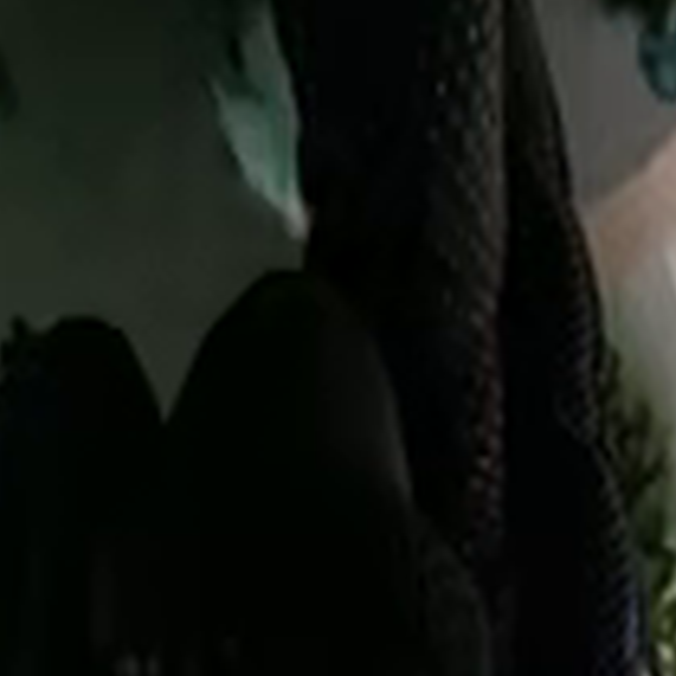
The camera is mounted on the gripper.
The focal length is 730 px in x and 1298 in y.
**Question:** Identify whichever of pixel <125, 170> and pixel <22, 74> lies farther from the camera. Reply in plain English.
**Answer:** My answer is pixel <125, 170>.

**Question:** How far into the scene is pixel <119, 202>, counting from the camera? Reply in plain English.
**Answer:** Roughly 16.7 cm.

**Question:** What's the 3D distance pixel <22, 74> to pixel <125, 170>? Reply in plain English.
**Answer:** About 3.0 cm.

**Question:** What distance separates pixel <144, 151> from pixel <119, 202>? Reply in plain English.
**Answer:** 1.1 cm

